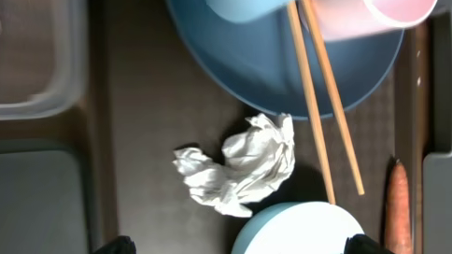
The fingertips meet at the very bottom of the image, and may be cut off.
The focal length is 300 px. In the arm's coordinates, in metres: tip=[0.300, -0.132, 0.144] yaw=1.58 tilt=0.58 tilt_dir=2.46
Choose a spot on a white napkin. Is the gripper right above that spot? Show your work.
White napkin: pixel (227, 186)
Going straight down, the gripper lands at: (162, 182)
Offset right in the picture: about 0.037 m
Offset up in the picture: about 0.002 m
Picture right, in the arm's axes = (cos(yaw), sin(yaw)) = (cos(1.58), sin(1.58)) = (-0.009, 1.000)
Picture up, in the arm's axes = (-sin(yaw), cos(yaw)) = (-1.000, -0.009)
Move = offset right * picture right + offset up * picture up = 0.037 * (-0.009, 1.000) + 0.002 * (-1.000, -0.009) = (-0.002, 0.037) m
Goal = tip + move = (0.300, -0.132) + (-0.002, 0.037) = (0.298, -0.095) m
Distance to move = sqrt((-0.002)^2 + 0.037^2) = 0.037 m
Lined up (within 0.02 m)? 0.037 >= 0.02, so no
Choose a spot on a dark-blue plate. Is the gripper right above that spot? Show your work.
Dark-blue plate: pixel (243, 52)
Going straight down, the gripper lands at: (162, 182)
Offset right in the picture: about 0.064 m
Offset up in the picture: about 0.104 m
Picture right, in the arm's axes = (cos(yaw), sin(yaw)) = (cos(1.58), sin(1.58)) = (-0.009, 1.000)
Picture up, in the arm's axes = (-sin(yaw), cos(yaw)) = (-1.000, -0.009)
Move = offset right * picture right + offset up * picture up = 0.064 * (-0.009, 1.000) + 0.104 * (-1.000, -0.009) = (-0.105, 0.063) m
Goal = tip + move = (0.300, -0.132) + (-0.105, 0.063) = (0.195, -0.069) m
Distance to move = sqrt((-0.105)^2 + 0.063^2) = 0.122 m
Lined up (within 0.02 m)? 0.122 >= 0.02, so no
